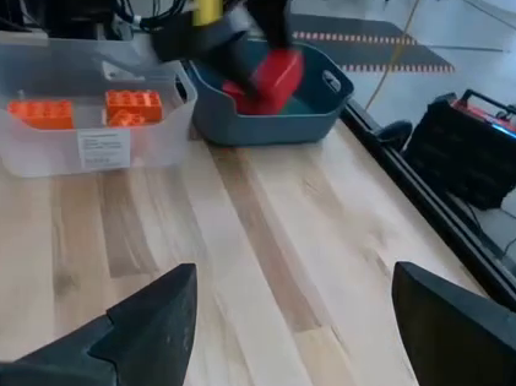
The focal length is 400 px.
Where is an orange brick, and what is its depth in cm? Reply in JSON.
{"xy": [140, 102], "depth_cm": 46.8}
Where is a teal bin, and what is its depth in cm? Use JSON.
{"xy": [305, 119], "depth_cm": 49.3}
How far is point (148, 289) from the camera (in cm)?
8.8
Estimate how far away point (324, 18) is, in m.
3.57
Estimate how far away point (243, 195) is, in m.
0.44
